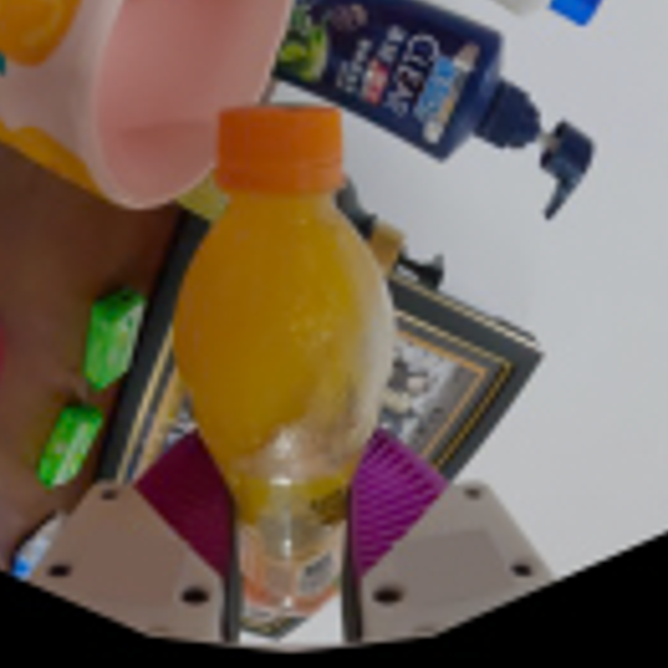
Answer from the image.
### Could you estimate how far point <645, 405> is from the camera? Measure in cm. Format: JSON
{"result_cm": 48.3}

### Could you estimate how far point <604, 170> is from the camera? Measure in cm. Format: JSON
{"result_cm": 39.6}

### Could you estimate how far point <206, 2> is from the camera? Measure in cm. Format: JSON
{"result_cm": 11.9}

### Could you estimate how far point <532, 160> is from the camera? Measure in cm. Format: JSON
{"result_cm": 40.3}

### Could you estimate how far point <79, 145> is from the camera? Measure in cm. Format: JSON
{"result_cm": 7.3}

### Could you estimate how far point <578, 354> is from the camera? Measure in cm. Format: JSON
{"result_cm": 46.8}

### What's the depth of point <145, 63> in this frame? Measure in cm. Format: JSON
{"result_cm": 13.3}

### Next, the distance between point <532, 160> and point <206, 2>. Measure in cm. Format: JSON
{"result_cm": 38.5}

